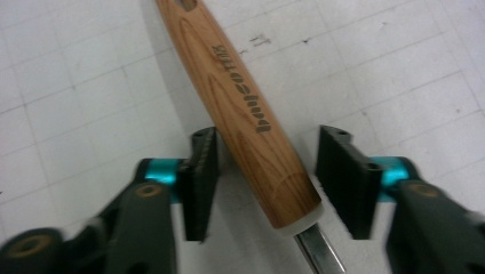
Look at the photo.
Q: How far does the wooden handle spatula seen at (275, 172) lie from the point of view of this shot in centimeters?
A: 8.3 centimetres
